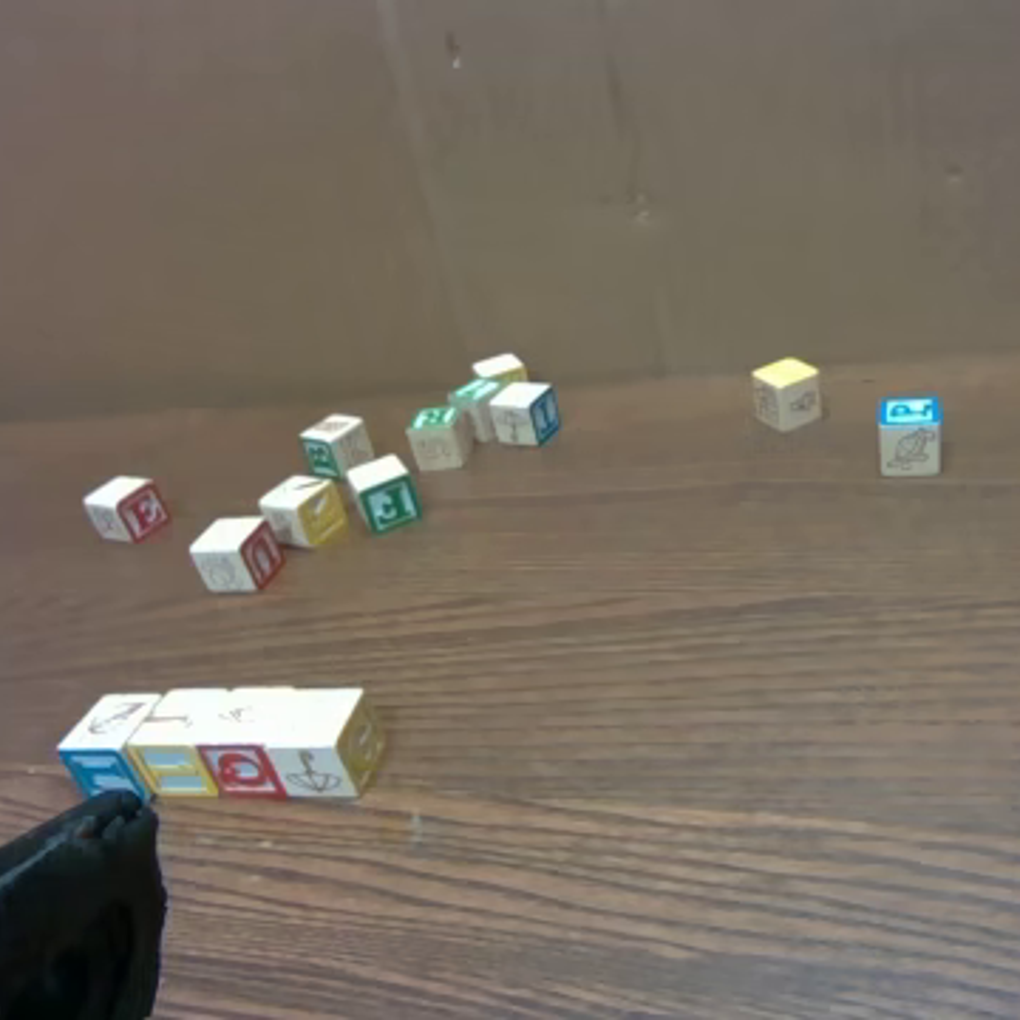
1. What would you say the width of the pale wooden cube at (236,553) is?
roughly 1.6in
2. Quick one: depth of the pale wooden cube at (236,553)?
Depth: 18.7in.
